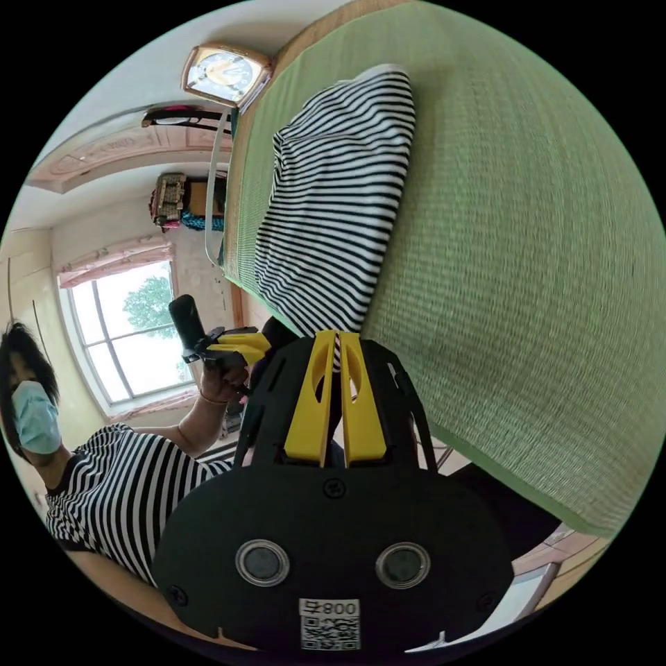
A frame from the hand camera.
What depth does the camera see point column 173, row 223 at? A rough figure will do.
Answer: Approx. 160 cm
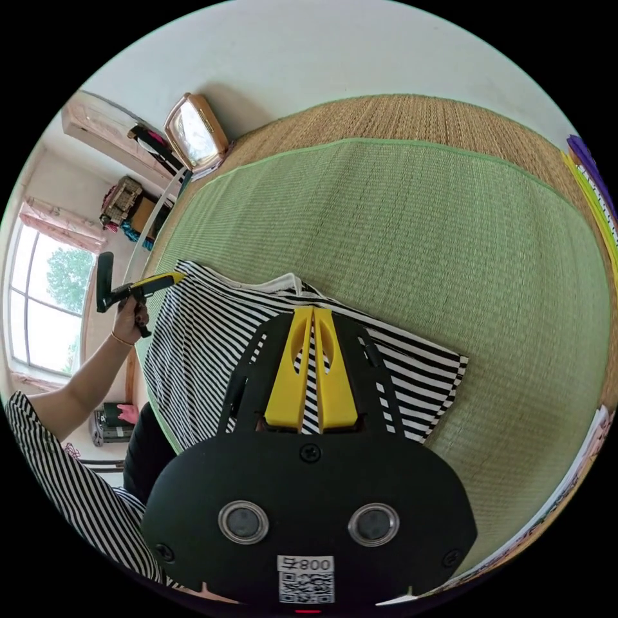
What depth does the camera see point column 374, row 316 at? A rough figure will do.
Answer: Approx. 17 cm
